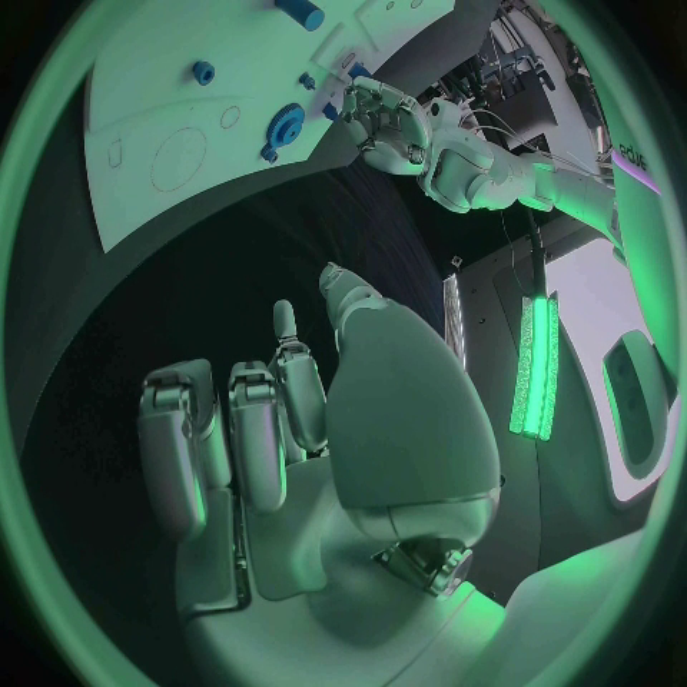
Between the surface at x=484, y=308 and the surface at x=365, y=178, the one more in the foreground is the surface at x=365, y=178.
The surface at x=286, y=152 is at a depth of 0.9 feet.
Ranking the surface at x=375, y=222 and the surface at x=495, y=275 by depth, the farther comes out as the surface at x=495, y=275.
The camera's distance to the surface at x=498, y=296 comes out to 5.9 feet.
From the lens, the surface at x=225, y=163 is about 0.6 feet away.
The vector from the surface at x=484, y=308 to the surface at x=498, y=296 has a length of 0.7 feet.
